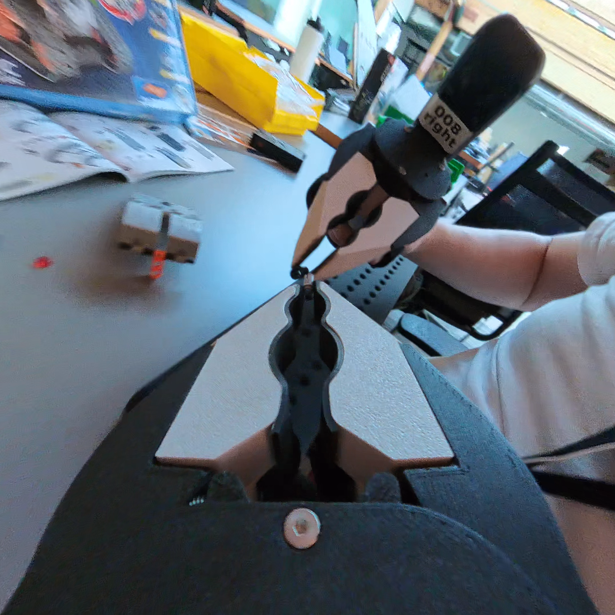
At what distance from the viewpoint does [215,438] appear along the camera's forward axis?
0.068 metres

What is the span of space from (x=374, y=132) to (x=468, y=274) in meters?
0.227

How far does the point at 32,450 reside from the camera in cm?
14.8

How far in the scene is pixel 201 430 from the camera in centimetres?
7.0

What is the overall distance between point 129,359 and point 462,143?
279 mm

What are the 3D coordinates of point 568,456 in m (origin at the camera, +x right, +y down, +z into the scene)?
(0.153, 0.088, 0.176)

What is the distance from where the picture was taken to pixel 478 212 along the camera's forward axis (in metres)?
1.016

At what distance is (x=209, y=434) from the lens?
0.225 feet

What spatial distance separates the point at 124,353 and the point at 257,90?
0.664m

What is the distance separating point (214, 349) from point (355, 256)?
0.430 ft

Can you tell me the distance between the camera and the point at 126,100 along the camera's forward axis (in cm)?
38.3

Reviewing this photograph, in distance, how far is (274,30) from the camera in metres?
2.629

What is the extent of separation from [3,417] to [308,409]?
0.531ft

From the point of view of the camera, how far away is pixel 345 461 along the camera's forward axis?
0.234ft

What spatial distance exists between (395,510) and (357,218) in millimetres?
240

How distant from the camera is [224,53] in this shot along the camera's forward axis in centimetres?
65.9

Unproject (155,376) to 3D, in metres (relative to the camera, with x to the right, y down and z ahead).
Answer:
(-0.099, 0.045, 0.201)

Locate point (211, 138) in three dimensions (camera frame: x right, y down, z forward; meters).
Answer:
(-0.158, -0.277, 0.516)
